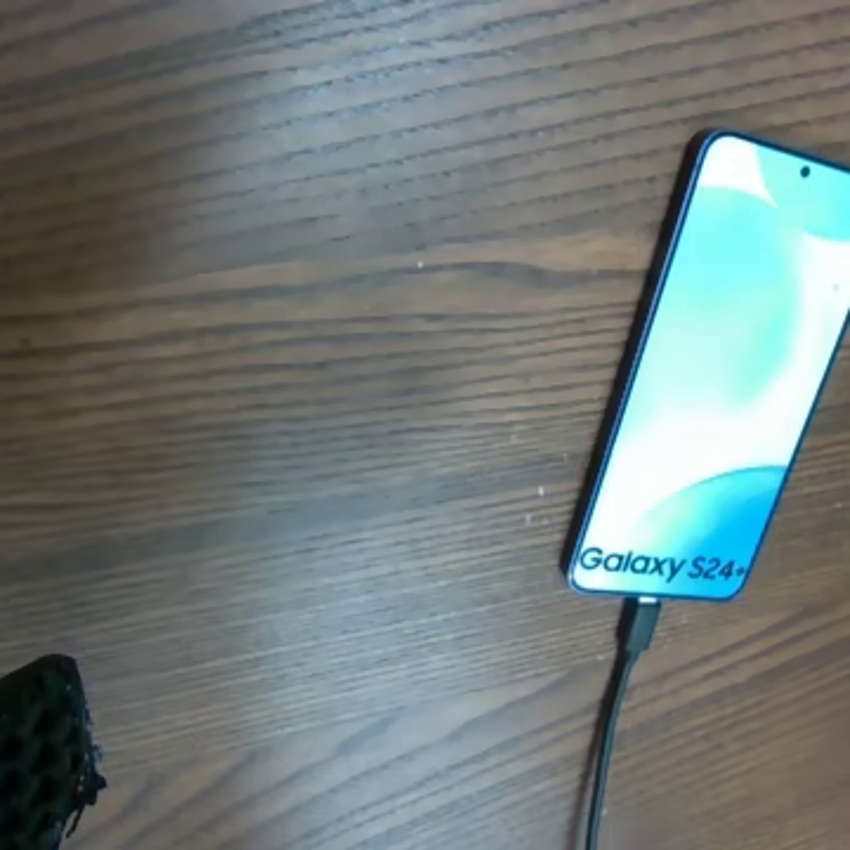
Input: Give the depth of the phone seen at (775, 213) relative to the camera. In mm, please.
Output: That's 238 mm.
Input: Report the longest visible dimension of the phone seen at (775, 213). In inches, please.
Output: About 6.1 in, I think.
